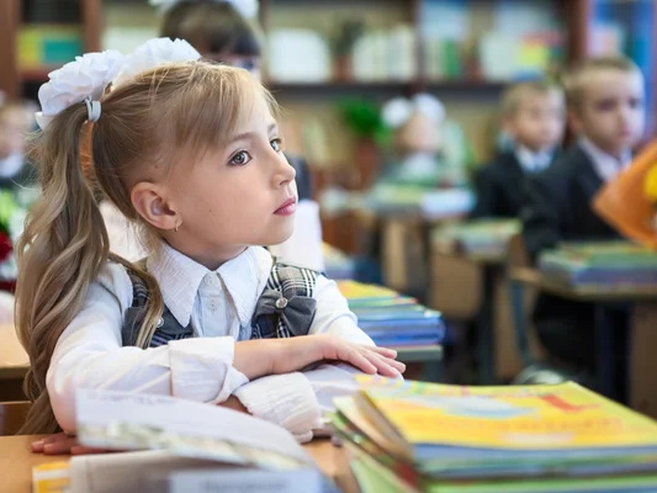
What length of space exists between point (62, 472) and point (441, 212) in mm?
4640

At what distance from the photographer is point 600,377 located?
322 cm

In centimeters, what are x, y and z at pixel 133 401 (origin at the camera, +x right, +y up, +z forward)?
(-17, -14, 96)

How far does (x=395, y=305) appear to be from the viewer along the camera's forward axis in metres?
1.83

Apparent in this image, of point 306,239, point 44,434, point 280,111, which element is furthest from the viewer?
point 306,239

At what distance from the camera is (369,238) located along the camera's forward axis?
640 centimetres

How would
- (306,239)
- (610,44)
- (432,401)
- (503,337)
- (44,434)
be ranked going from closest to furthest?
(432,401), (44,434), (306,239), (503,337), (610,44)

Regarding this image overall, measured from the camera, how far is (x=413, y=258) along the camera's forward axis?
236 inches

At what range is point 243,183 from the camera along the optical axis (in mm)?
1419

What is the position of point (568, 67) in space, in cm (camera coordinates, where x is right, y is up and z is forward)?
(158, 118, 711)

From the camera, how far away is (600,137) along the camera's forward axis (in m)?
3.73

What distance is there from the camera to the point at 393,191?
20.1ft

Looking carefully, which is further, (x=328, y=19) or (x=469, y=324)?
(x=328, y=19)

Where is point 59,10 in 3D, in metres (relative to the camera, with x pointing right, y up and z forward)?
(-1.66, 1.46, 6.63)

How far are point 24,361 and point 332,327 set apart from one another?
1.97 feet

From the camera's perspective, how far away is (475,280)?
5.19 meters

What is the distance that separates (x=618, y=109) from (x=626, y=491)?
309 cm

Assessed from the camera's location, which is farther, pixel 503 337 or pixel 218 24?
pixel 503 337

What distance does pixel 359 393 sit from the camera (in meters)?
1.00

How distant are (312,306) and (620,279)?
1774 millimetres

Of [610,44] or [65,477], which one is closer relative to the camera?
[65,477]

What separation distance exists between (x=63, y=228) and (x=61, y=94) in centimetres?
18

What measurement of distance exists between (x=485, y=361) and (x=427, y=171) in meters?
2.62
